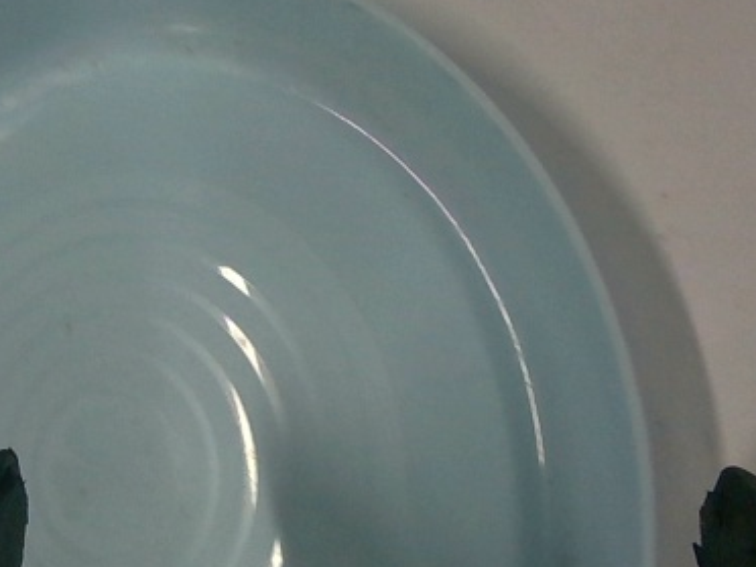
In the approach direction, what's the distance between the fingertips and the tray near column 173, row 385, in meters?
0.041
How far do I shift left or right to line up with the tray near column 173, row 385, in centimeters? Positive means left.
+3.0
